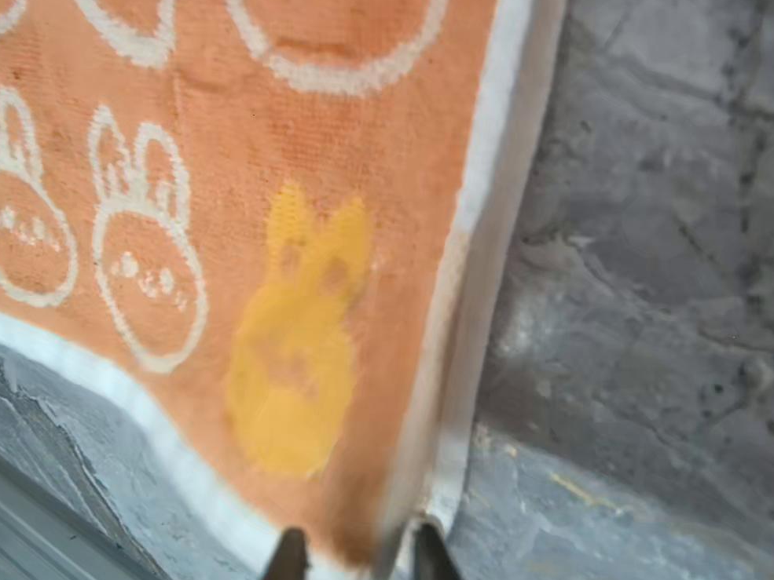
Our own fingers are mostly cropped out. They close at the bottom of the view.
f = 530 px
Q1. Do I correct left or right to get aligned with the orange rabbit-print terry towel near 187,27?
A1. Left.

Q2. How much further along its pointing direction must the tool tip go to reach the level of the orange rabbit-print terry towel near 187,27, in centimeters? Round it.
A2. 6 cm.

